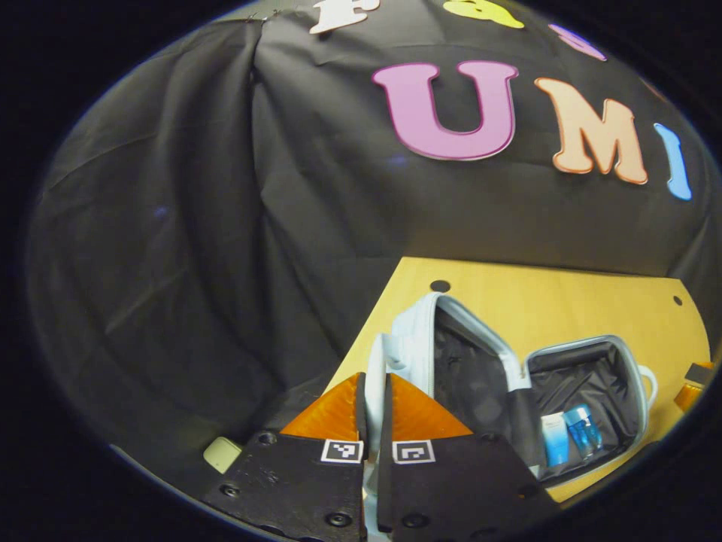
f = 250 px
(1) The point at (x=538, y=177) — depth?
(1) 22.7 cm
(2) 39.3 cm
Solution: (2)
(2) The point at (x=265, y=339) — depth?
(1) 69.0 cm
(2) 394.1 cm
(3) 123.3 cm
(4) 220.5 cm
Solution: (1)
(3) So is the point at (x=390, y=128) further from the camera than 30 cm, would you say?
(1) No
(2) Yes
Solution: (2)
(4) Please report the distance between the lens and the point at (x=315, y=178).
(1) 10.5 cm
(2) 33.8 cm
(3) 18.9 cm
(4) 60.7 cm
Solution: (4)
